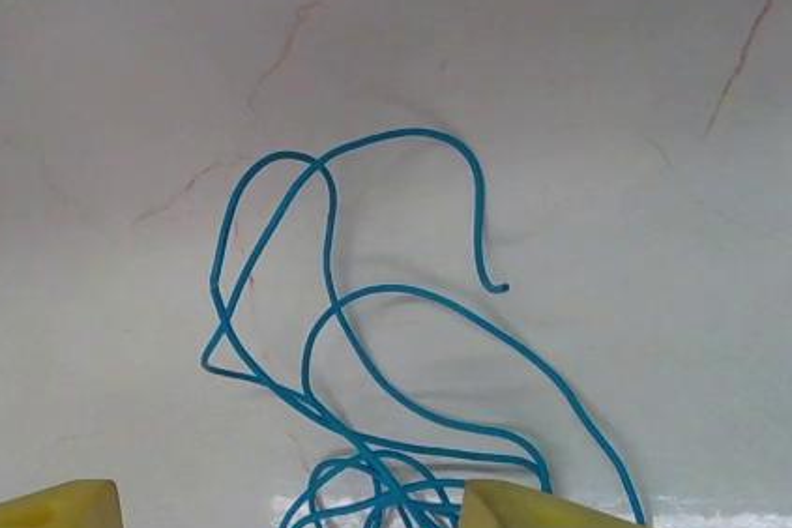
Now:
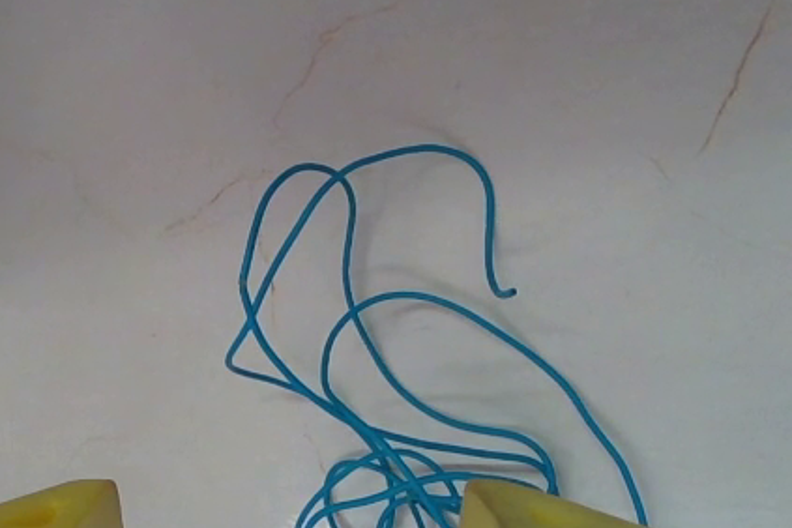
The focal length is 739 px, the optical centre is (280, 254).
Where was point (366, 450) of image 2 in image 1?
[352, 450]
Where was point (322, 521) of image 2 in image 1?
[309, 527]
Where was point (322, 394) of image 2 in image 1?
[304, 394]
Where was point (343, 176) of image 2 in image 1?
[323, 165]
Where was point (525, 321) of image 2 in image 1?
[517, 314]
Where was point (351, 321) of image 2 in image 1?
[333, 316]
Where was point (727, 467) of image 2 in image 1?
[729, 467]
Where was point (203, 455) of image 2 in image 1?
[182, 455]
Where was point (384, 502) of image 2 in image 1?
[372, 506]
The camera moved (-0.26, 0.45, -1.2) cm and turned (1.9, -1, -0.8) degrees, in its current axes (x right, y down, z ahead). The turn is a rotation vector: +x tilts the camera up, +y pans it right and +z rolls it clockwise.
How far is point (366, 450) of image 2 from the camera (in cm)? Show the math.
In image 1: (352, 450)
Lens distortion: small
With the camera's turn undone = (352, 450) rotated by (-1.9, 1, 0.8) degrees = (363, 478)
Shift in y = 478 − 450 = 28 px
Pixels from centre = 478 − 254 = 224 px
Depth = (focal length × move down − pixels from centre × move ahead) ÷ shift = (739 × 0.45 − 224 × (-1.2)) ÷ 28 = (332.55 − (-268.8)) ÷ 28 = 601.35 ÷ 28 = 21.5 cm
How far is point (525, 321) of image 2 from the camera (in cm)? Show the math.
In image 1: (517, 314)
Lens distortion: small
With the camera's turn undone = (517, 314) rotated by (-1.9, 1, 0.8) degrees = (531, 343)
Shift in y = 343 − 321 = 22 px
Pixels from centre = 343 − 254 = 89 px
Depth = (focal length × move down − pixels from centre × move ahead) ÷ shift = (739 × 0.45 − 89 × (-1.2)) ÷ 22 = (332.55 − (-106.8)) ÷ 22 = 439.35 ÷ 22 = 20.0 cm
